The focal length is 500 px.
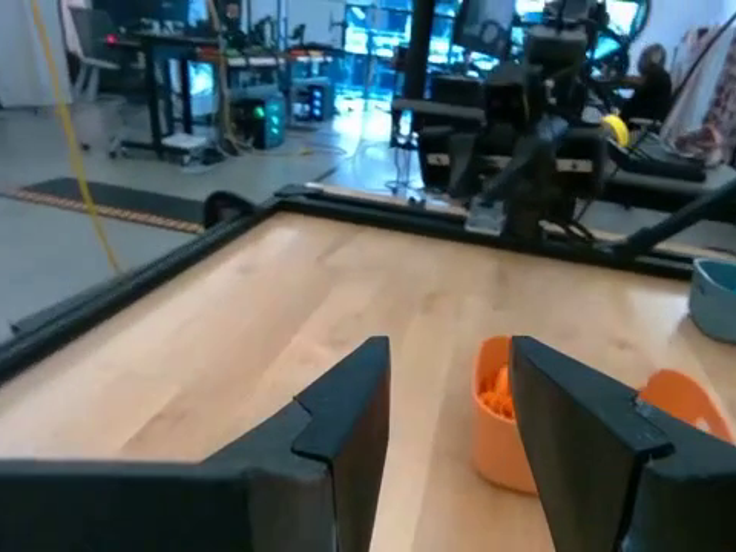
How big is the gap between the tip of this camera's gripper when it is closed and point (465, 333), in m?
0.378

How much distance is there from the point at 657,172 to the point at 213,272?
0.881m

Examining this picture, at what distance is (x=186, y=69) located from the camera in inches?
166.82

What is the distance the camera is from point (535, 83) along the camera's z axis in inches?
17.72

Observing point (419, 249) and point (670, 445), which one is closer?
point (670, 445)

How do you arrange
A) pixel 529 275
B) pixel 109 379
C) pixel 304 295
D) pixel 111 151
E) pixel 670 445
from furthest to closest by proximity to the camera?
pixel 111 151, pixel 529 275, pixel 304 295, pixel 109 379, pixel 670 445

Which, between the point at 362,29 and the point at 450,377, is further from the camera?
the point at 362,29

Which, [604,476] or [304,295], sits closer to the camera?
[604,476]

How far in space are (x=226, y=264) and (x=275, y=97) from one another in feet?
14.872

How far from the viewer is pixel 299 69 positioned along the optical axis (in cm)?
491.4

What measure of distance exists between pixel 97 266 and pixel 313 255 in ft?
7.236

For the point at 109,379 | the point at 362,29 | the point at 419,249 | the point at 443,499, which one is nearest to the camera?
the point at 443,499

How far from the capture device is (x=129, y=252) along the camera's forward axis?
2601mm

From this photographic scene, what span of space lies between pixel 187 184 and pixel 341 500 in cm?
394.5

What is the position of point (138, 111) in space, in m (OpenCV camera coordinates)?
(-2.227, -1.610, 5.022)

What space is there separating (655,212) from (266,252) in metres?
0.797

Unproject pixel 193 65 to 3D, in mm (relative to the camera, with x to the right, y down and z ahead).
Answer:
(-1460, -1780, 4311)

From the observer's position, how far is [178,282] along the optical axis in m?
0.525

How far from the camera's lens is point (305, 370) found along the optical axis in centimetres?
40.4

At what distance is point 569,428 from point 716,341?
0.544 m

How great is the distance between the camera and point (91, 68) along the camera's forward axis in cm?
442.4

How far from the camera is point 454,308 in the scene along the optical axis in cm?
52.2

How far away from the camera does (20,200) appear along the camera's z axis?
3.175 meters

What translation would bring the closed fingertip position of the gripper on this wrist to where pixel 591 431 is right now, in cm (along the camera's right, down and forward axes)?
(1.3, 0.2, -4.1)

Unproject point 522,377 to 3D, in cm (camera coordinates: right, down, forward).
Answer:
(3.0, 2.0, 9.4)

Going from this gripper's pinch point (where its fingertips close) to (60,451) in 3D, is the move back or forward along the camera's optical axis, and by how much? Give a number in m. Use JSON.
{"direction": "forward", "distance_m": 0.204}

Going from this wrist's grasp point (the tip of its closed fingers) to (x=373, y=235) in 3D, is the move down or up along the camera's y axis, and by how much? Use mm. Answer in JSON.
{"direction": "up", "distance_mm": 77}
